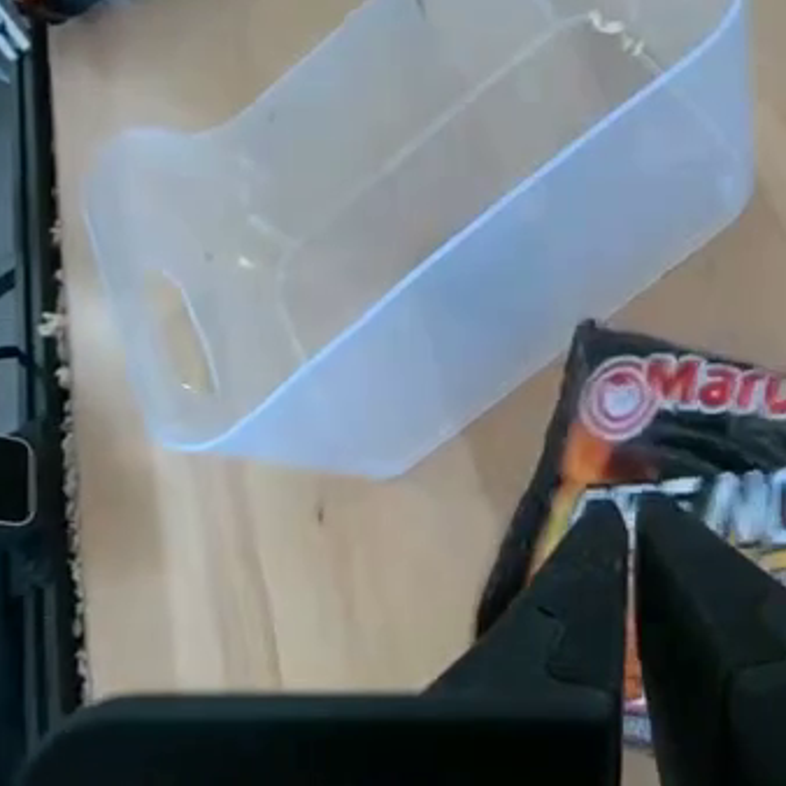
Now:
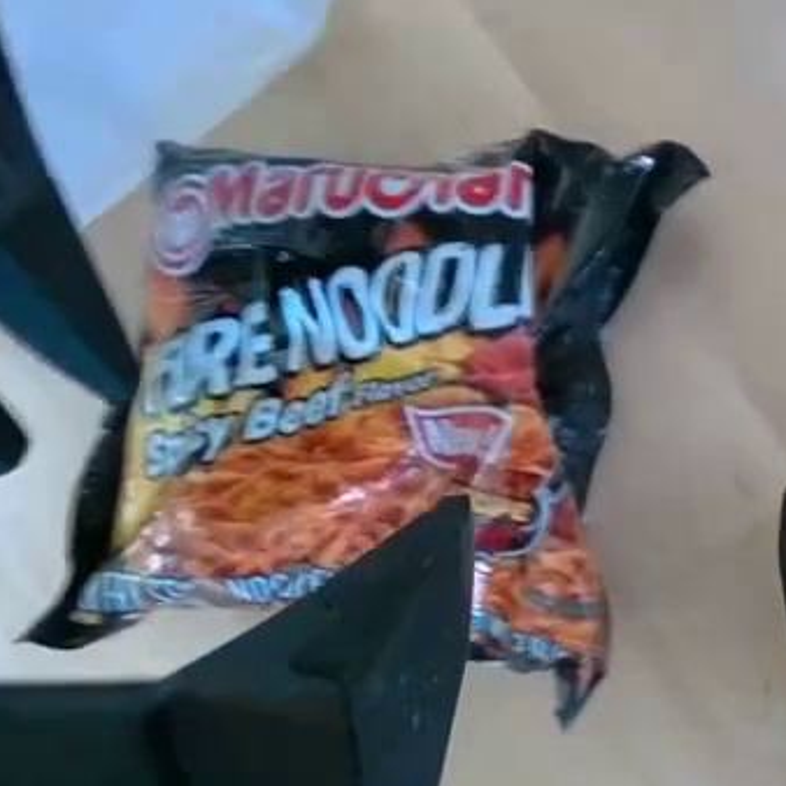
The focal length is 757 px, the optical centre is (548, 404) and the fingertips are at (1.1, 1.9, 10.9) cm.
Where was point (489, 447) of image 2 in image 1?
out of view
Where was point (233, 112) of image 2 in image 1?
[637, 295]
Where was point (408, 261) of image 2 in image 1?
out of view
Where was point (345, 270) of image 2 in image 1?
out of view
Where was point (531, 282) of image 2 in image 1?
out of view
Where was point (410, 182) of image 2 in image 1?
out of view
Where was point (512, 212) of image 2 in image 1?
out of view
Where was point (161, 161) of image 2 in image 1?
[589, 335]
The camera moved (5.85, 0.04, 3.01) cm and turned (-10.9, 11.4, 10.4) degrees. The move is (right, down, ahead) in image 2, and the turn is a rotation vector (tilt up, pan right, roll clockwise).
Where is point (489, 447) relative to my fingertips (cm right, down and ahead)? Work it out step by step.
Same point in image 1: out of view, so can't triangulate
Estimated depth ≈ 14.1 cm
Right of the camera = (x − centre x) × depth ÷ focal length = (489 − 548) × 14.1 ÷ 757 = -1.1 cm
Down from the camera = (y − centre y) × depth ÷ focal length = (447 − 404) × 14.1 ÷ 757 = 0.8 cm
From the fingertips = (right, down, depth) − fingertips = (-1.1, 0.8, 14.1) − (1.1, 1.9, 10.9) = (-2.2, -1.1, 3.2) cm
Is that point where the fingertips would close? no
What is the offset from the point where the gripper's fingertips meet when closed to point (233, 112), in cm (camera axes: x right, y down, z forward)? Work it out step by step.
Same point in image 1: (637, 295)
Lens distortion: small
Without the rotation = (637, 295) rotated by (10.9, -11.4, -10.4) degrees = (451, 141)
Disparity in x = 451 − 233 = 218 px
Pixels from centre = 451 − 548 = -97 px
Depth = (focal length × move right − pixels from centre × move ahead) ÷ disparity = (757 × 5.85 − (-97) × 3.01) ÷ 218 = (4428.45 − (-291.97)) ÷ 218 = 4720.42 ÷ 218 = 21.7 cm
Right of the camera = (x − centre x) × depth ÷ focal length = (233 − 548) × 21.7 ÷ 757 = -9.0 cm
Down from the camera = (y − centre y) × depth ÷ focal length = (112 − 404) × 21.7 ÷ 757 = -8.4 cm
From the fingertips = (right, down, depth) − fingertips = (-9.0, -8.4, 21.7) − (1.1, 1.9, 10.9) = (-10.1, -10.3, 10.8) cm
Is that point where the fingertips would close? no
